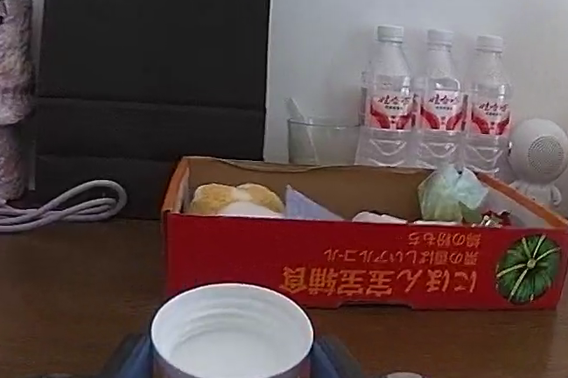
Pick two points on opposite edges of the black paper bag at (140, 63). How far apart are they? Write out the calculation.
Physical size ≈ 25.2 cm
Edges: (37, 56), (267, 73)
Size in pixels = √((267 − 37)² + (73 − 56)²) = 231 px
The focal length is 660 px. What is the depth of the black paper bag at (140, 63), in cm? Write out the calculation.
Depth = focal length × physical size ÷ size in pixels = 660 × 25.2 ÷ 231 = 72.0 cm
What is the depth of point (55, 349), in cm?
39.9
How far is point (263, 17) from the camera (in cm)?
66.3
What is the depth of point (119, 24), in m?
0.680
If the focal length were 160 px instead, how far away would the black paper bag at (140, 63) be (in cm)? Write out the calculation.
Depth = focal length × physical size ÷ size in pixels = 160 × 25.2 ÷ 231 = 17.5 cm
